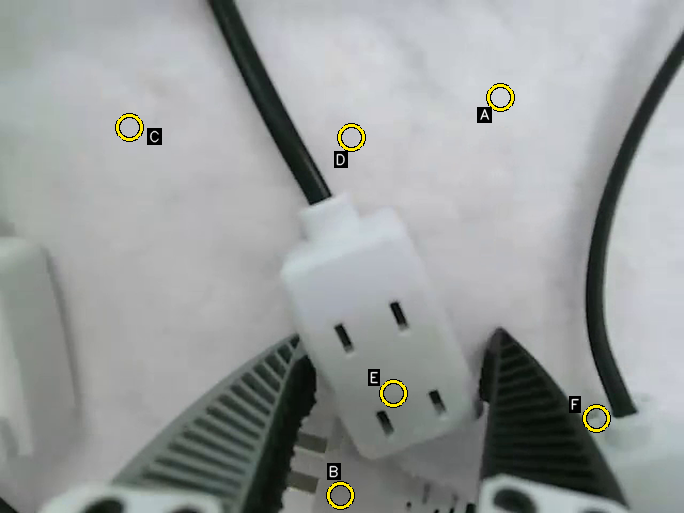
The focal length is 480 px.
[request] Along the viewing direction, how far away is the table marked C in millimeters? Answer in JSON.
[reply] {"estimate_mm": 112}
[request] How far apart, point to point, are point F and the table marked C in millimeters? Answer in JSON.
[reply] {"estimate_mm": 140}
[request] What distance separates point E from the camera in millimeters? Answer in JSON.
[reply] {"estimate_mm": 115}
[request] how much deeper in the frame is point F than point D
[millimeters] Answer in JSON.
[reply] {"estimate_mm": 20}
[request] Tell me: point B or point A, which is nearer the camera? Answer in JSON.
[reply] {"estimate": "point A"}
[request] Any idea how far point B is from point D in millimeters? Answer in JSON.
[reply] {"estimate_mm": 106}
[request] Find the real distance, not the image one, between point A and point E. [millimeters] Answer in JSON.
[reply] {"estimate_mm": 72}
